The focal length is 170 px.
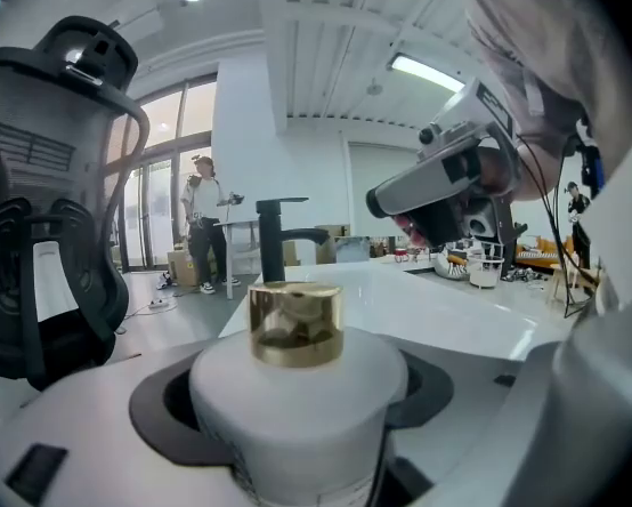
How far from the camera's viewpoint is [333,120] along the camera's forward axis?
270.5cm

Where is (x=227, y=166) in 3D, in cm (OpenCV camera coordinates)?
(-147.0, -150.0, 251.6)

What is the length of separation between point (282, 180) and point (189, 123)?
8.296 feet

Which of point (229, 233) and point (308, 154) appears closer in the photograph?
point (229, 233)

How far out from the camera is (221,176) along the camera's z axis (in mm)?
2517

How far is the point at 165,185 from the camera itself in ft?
8.694

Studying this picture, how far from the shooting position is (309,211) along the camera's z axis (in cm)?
288.1

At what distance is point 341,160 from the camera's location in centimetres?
289.9

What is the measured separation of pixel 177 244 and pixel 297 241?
7.268 ft

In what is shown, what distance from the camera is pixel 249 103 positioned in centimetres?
243.2

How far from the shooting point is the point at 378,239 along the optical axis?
3243 mm

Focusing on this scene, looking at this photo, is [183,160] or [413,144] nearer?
[183,160]

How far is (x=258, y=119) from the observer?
2515 millimetres

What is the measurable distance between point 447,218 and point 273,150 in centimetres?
315.4

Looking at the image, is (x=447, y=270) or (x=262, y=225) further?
(x=447, y=270)

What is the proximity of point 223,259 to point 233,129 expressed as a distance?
232.7 centimetres

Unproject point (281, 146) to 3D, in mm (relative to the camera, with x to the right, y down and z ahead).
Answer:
(-568, -1852, 2665)

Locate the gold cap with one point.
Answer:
(296,321)
